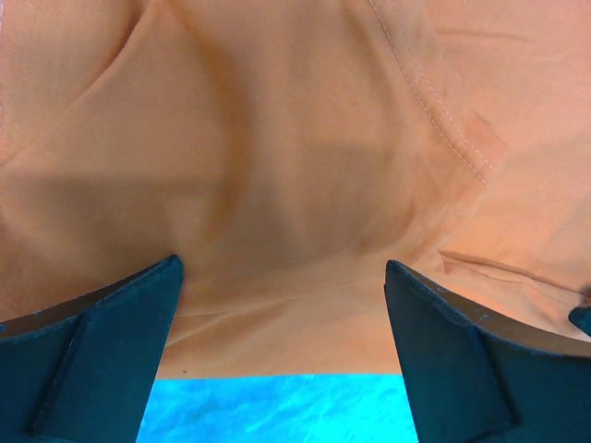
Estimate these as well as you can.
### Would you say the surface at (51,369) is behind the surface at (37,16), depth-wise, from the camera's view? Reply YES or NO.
NO.

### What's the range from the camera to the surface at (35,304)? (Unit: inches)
Around 5.0 inches.

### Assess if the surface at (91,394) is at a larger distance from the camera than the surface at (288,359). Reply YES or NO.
NO.

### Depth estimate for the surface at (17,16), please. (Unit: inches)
Around 3.8 inches.

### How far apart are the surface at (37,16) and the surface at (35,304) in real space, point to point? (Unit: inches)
Around 3.7 inches.

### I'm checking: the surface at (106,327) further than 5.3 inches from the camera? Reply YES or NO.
NO.

